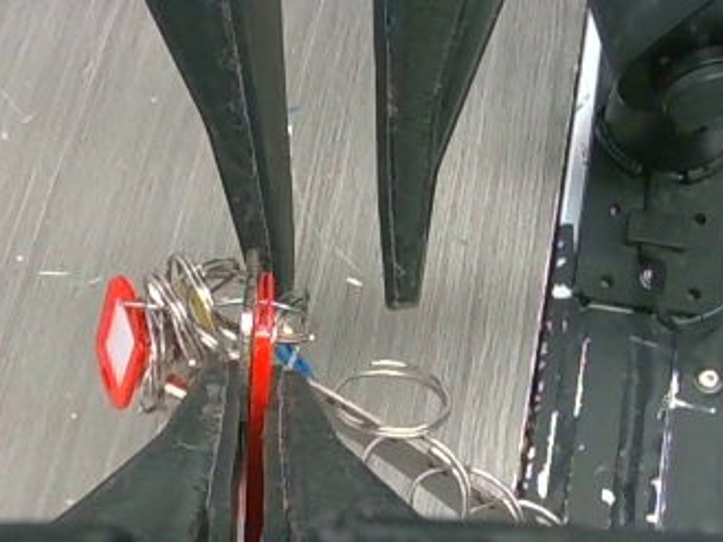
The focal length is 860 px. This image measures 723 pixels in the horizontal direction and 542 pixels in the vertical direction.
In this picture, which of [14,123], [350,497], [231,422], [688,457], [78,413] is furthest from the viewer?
[14,123]

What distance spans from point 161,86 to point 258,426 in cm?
43.5

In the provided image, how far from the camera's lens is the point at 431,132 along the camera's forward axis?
5.63 inches

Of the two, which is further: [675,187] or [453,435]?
[675,187]

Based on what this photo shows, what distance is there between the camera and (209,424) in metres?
0.109

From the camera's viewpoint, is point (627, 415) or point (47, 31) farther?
point (47, 31)

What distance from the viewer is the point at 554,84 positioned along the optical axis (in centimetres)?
49.8

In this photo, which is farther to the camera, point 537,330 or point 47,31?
point 47,31

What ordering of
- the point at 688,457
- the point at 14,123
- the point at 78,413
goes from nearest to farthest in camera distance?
1. the point at 688,457
2. the point at 78,413
3. the point at 14,123

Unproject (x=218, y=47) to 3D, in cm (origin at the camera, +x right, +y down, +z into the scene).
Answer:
(-2.3, -3.6, 13.6)

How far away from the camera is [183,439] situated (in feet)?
0.339

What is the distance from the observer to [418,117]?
0.462 feet

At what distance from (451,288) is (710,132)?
14.0cm

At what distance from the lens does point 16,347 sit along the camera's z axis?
0.459m

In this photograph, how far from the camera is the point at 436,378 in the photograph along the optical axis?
0.437 metres

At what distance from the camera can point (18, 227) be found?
0.488 m

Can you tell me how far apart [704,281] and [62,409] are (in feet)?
1.083

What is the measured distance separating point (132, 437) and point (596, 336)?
238 millimetres

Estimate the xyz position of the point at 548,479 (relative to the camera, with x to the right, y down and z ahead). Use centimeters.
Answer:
(8.6, 9.8, 41.4)

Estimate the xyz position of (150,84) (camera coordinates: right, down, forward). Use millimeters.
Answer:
(-130, -115, 520)

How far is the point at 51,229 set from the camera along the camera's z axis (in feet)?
1.595

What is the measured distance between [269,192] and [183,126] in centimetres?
37.4

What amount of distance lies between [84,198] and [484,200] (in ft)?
0.748
